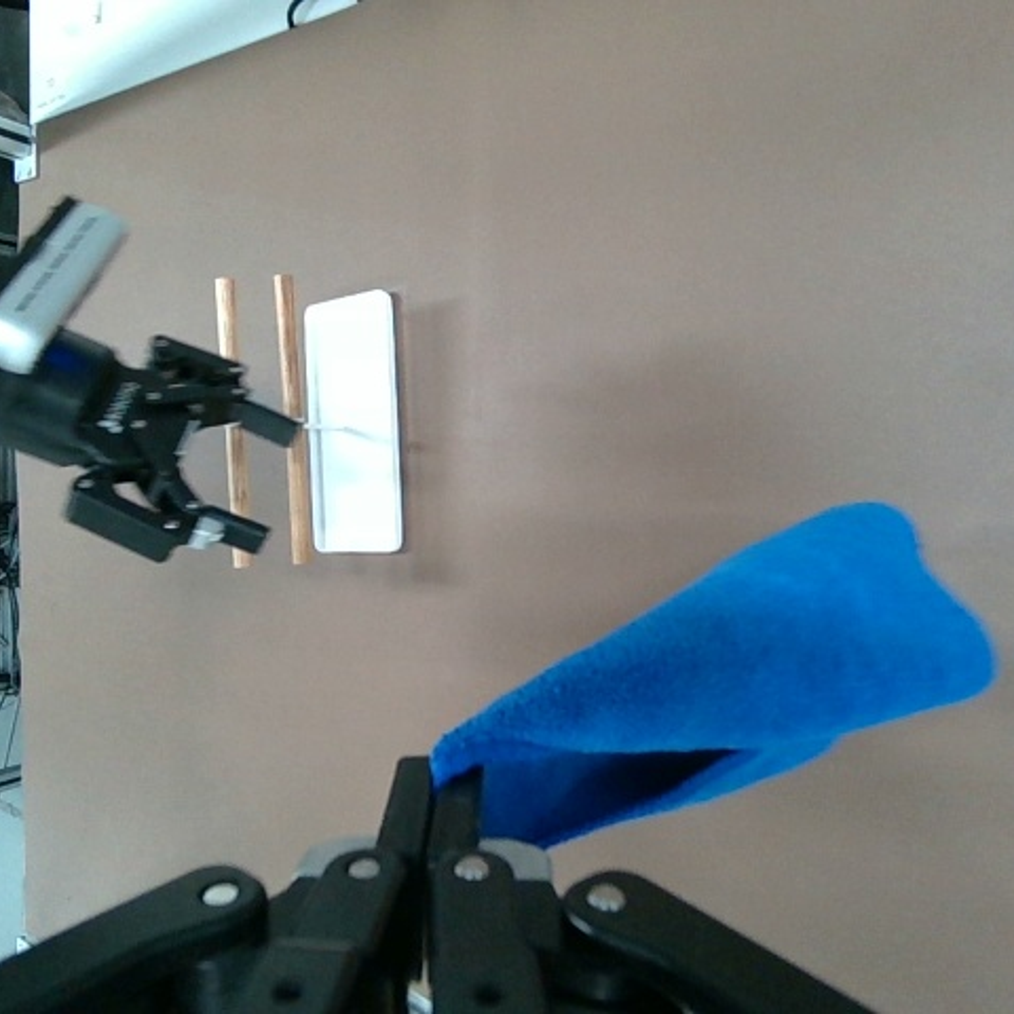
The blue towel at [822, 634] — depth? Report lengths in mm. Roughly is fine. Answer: Roughly 197 mm
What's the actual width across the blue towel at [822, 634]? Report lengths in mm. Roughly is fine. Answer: Roughly 45 mm
